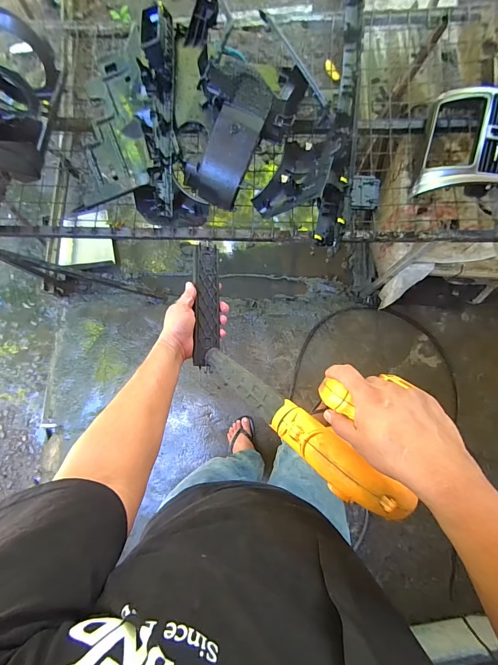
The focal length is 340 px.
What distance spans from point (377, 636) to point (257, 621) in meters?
0.106

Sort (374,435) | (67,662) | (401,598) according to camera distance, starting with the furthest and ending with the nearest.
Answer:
(401,598), (374,435), (67,662)

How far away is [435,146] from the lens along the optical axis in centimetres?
127.9

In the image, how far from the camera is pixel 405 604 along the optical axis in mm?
1247

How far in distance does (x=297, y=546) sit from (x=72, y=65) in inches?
80.83

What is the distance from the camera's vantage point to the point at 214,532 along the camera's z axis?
0.336 m

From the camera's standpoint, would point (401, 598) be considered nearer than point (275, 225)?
No

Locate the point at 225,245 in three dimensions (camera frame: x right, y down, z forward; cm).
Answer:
(-11.8, -41.7, 166.2)

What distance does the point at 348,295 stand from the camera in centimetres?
157.4

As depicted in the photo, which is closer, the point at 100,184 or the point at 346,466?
the point at 346,466

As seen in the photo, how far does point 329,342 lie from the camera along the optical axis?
4.863 feet

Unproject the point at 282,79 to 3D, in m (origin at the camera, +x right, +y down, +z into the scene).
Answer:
(0.082, -0.633, 0.897)

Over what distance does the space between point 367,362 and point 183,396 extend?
2.663ft

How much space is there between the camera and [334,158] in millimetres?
918

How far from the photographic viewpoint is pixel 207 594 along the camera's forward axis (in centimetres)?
22.6

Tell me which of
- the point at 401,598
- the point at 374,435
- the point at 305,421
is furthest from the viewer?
the point at 401,598

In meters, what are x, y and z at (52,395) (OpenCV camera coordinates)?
(-0.902, 0.289, 1.493)

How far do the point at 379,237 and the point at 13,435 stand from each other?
1.837 metres

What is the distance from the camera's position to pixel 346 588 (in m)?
0.305

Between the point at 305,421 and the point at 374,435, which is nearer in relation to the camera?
the point at 374,435

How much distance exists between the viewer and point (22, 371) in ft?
5.506

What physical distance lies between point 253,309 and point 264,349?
20.7 cm

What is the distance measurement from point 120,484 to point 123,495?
0.013 m
